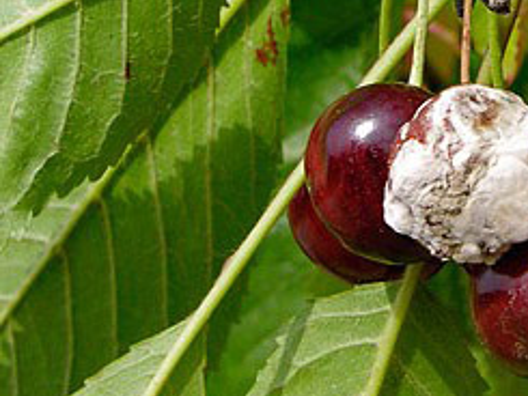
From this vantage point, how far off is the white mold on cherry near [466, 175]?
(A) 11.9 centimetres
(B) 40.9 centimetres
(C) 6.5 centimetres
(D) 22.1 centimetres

D

